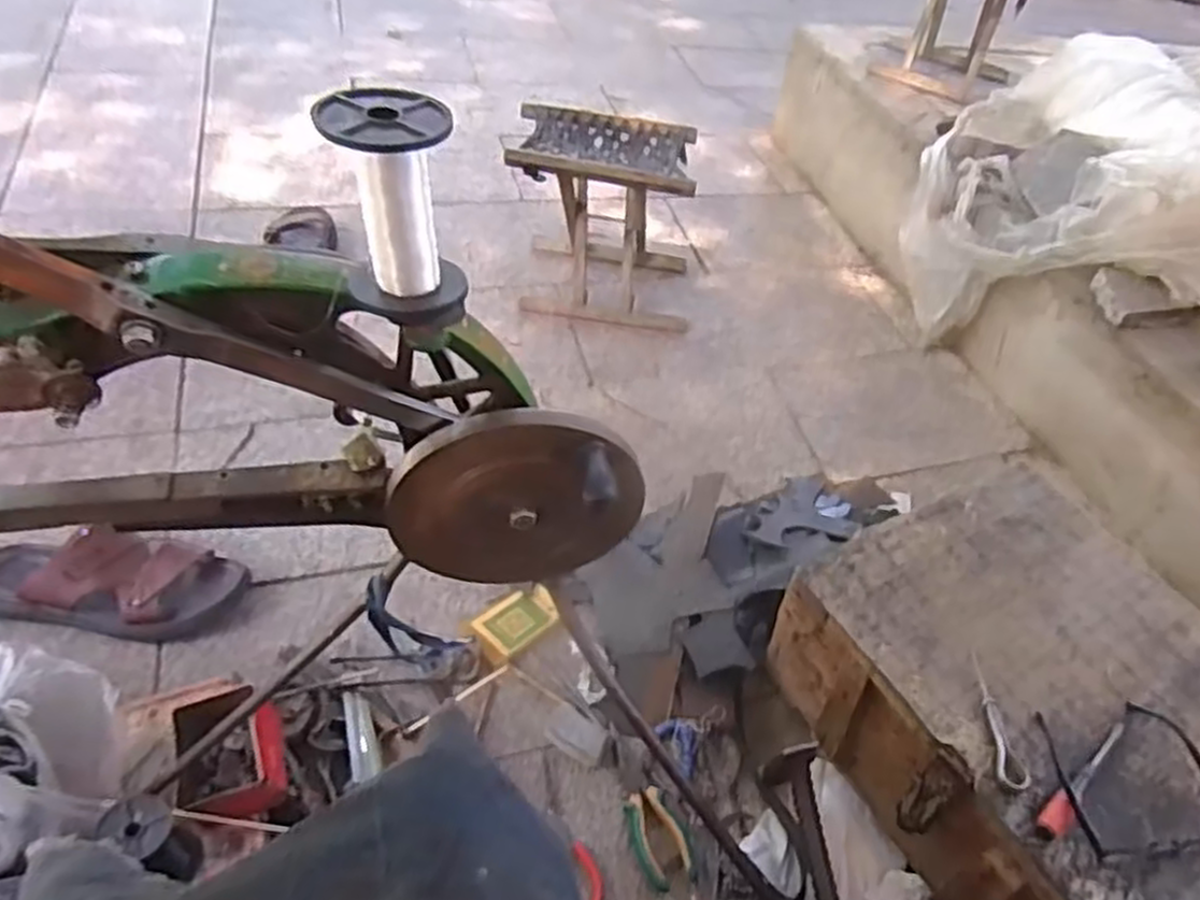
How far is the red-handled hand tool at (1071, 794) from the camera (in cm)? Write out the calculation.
Edges: (1125, 726), (1036, 836)
True size across the line of sight ≈ 12.7 cm
Size in pixels = √((1125 - 1036)² + (836 - 726)²) = 141 px
Focal length ≈ 820 px
Depth = focal length × true size / size in pixels = 820 × 12.7 / 141 = 73.9 cm
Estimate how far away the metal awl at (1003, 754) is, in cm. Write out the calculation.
Edges: (972, 661), (1029, 786)
True size across the line of sight ≈ 12.9 cm
Size in pixels = √((1029 - 972)² + (786 - 661)²) = 137 px
Depth = focal length × true size / size in pixels = 820 × 12.9 / 137 = 77.2 cm
